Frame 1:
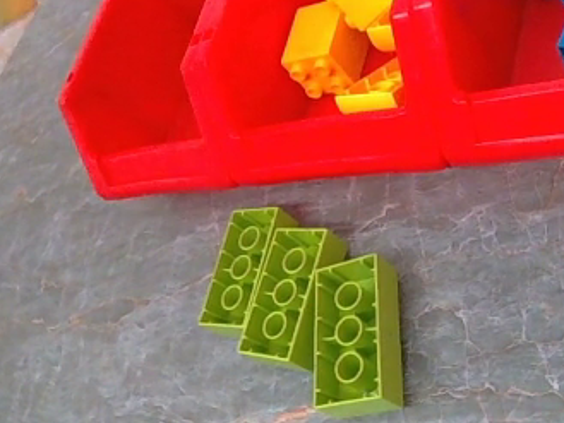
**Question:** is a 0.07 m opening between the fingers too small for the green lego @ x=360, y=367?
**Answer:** No.

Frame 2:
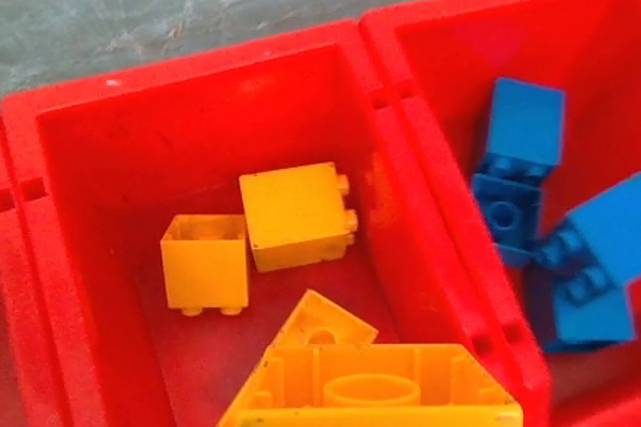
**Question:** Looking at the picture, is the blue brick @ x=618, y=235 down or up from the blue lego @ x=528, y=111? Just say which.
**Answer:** Down.

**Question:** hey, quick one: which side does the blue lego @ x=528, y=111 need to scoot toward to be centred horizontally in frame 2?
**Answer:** Left.

